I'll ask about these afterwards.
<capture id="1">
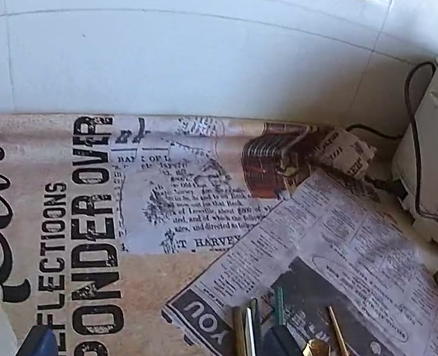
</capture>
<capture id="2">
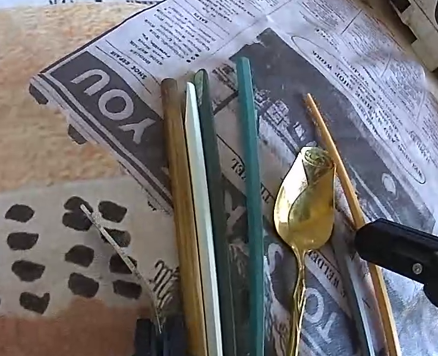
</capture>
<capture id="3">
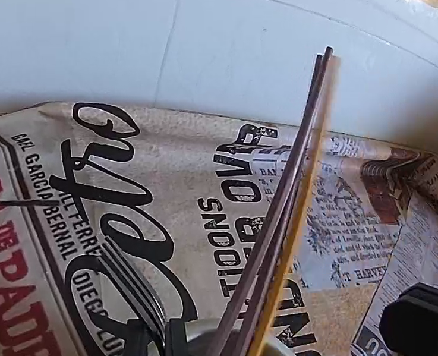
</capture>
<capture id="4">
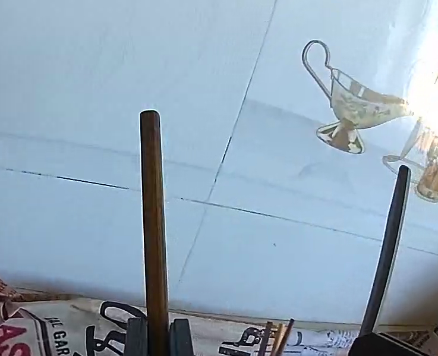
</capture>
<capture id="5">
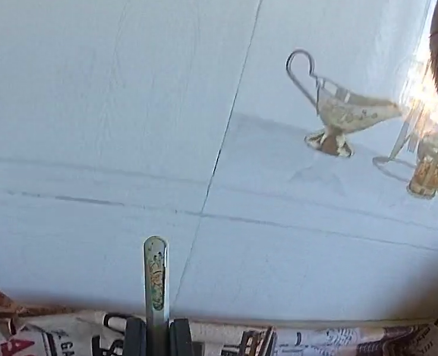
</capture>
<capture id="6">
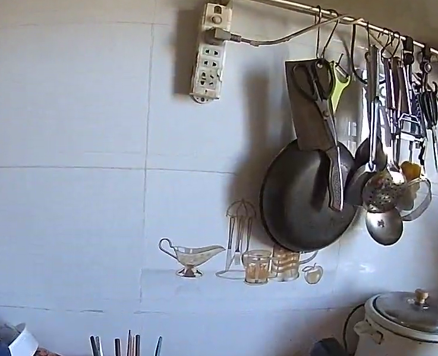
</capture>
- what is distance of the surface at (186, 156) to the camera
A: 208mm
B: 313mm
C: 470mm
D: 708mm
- D
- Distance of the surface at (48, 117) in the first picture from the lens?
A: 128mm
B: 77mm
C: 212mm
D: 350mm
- D
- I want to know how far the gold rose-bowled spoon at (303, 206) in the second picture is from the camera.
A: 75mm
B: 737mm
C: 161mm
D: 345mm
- C
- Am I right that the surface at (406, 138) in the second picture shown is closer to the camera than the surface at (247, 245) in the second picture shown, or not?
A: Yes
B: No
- B
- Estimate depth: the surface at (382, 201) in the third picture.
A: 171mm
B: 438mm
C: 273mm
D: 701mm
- B
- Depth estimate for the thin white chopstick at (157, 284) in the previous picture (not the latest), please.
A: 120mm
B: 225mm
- A
